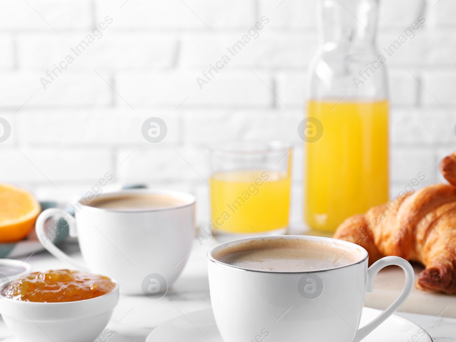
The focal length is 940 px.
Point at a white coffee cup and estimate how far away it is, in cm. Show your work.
Position in the image: (295, 310)
Endpoints: (217, 324), (410, 292)
Apparent size = sqrt((410 - 217)^2 + (324 - 292)^2) = 196 px
Actual size ≈ 9.9 cm
Depth = focal length * actual size / apparent size = 940 * 9.9 / 196 = 47.5 cm
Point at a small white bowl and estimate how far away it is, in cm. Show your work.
Position in the image: (58, 321)
Endpoints: (6, 323), (111, 317)
Apparent size = sqrt((111 - 6)^2 + (323 - 317)^2) = 105 px
Actual size ≈ 5.9 cm
Depth = focal length * actual size / apparent size = 940 * 5.9 / 105 = 52.8 cm
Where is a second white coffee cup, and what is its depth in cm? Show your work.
Position in the image: (129, 240)
Endpoints: (35, 231), (190, 245)
Apparent size = sqrt((190 - 35)^2 + (245 - 231)^2) = 156 px
Actual size ≈ 10.3 cm
Depth = focal length * actual size / apparent size = 940 * 10.3 / 156 = 62.1 cm
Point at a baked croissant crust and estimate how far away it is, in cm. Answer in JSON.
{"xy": [428, 235], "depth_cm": 64.3}
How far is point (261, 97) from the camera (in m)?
0.994
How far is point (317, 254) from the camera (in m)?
0.506
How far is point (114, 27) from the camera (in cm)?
99.7
